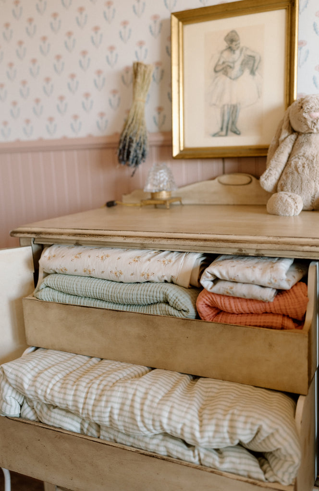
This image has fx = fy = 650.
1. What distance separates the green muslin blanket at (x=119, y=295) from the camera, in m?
1.58 m, roughly.
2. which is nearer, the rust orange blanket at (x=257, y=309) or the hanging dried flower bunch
The rust orange blanket is closest.
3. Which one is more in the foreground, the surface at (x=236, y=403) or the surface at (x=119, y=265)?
The surface at (x=236, y=403) is nearer.
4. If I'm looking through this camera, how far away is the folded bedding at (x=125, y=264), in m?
Around 1.58 m.
